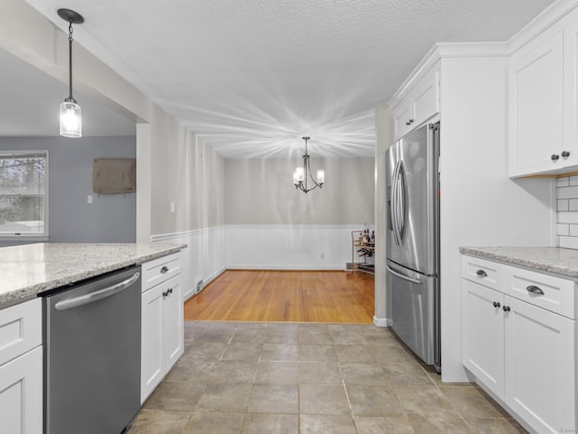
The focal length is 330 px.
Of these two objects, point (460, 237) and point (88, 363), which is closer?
point (88, 363)

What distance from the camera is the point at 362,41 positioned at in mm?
2154

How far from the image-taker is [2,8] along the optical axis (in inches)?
63.4

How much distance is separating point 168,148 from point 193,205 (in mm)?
1080

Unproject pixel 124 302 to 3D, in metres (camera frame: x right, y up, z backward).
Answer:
(-0.78, -0.40, -1.56)

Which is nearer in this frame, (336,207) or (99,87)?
(99,87)

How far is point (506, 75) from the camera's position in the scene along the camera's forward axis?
7.11 ft

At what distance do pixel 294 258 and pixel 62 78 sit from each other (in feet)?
15.9

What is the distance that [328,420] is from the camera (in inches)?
69.1

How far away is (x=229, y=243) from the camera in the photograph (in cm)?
648

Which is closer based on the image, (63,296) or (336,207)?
(63,296)

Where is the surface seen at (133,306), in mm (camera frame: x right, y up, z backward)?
(-780, -448, -1649)

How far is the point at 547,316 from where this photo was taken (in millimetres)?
1445

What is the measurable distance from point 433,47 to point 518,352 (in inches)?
75.0

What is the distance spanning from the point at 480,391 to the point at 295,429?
121cm

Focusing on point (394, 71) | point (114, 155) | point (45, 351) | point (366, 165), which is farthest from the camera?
point (366, 165)

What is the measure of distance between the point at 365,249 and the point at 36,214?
5.34 m

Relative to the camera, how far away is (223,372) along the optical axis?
227cm

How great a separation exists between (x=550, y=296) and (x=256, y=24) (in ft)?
6.76

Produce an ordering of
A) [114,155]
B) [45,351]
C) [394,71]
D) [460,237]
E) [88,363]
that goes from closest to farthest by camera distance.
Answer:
[45,351] → [88,363] → [460,237] → [394,71] → [114,155]

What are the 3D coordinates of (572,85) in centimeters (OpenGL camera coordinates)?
(144, 67, -168)

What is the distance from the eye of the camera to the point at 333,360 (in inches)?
97.0

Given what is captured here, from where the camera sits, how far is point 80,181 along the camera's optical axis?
4.90 m
